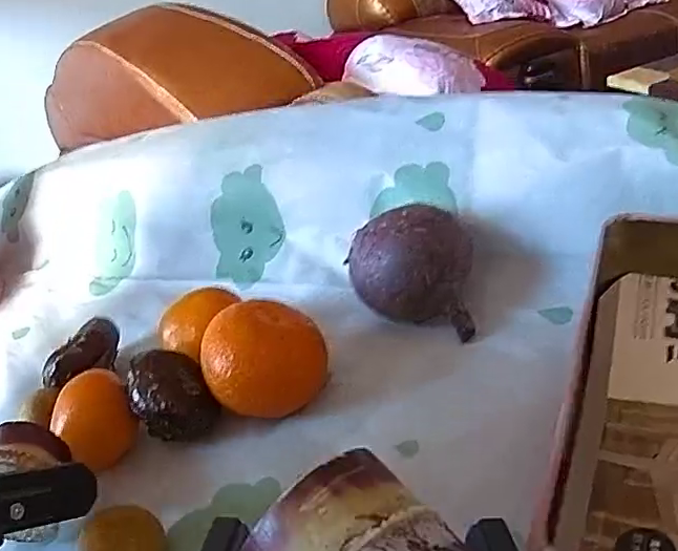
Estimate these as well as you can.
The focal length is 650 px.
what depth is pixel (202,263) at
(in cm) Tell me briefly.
Roughly 34.4cm from the viewpoint.

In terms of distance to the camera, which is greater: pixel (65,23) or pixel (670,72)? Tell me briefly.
That's pixel (65,23).

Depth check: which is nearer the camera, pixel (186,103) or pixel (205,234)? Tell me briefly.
Going with pixel (205,234).

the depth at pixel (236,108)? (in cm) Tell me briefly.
The camera is 114.8cm from pixel (236,108).

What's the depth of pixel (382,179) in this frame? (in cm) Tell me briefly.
It's 29.5cm away.

